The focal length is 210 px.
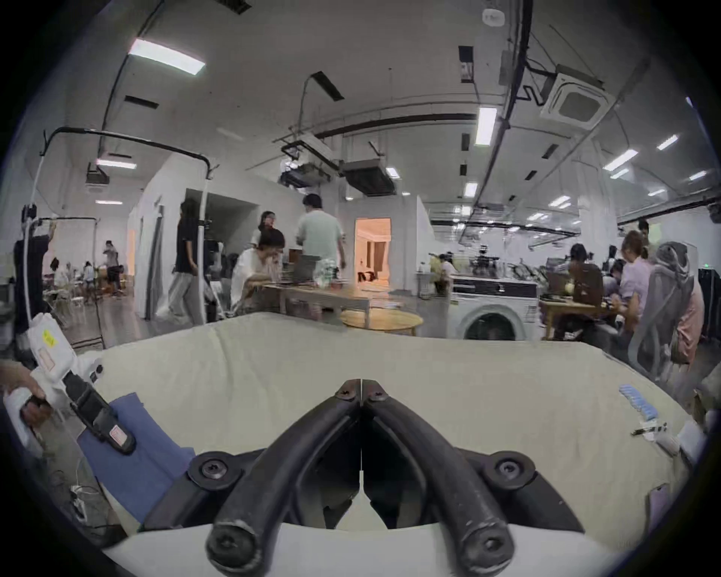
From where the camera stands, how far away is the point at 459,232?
6.980 metres

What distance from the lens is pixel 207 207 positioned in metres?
3.990

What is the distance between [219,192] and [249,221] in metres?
1.162

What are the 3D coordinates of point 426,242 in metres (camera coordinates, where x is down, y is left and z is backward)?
(-1.582, -2.250, -6.897)

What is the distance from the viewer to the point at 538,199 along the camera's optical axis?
18.696 ft

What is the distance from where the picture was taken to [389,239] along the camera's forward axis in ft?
20.620

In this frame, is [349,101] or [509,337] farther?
[349,101]

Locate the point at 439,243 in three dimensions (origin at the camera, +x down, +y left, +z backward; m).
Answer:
(-1.634, -2.862, -7.269)

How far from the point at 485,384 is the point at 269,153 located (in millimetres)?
7033

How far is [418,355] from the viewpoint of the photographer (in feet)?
2.483

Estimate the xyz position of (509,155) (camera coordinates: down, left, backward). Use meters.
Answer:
(-4.493, -5.018, -5.095)

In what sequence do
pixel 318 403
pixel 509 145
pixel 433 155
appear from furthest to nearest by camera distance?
pixel 433 155 > pixel 509 145 > pixel 318 403

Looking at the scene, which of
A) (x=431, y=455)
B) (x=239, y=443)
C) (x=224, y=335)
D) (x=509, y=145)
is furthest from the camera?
(x=509, y=145)

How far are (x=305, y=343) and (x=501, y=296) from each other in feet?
3.663

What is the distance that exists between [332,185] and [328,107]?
236.7cm

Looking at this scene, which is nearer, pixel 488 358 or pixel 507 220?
pixel 488 358

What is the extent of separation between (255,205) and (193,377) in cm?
510.4

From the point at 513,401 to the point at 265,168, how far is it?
6774 millimetres

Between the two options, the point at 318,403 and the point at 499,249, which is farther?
the point at 499,249

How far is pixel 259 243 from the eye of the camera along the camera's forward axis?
5.445 ft

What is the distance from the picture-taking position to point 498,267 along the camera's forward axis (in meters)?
2.173

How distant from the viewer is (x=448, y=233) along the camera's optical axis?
7150 mm

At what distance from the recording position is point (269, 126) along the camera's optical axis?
14.251ft
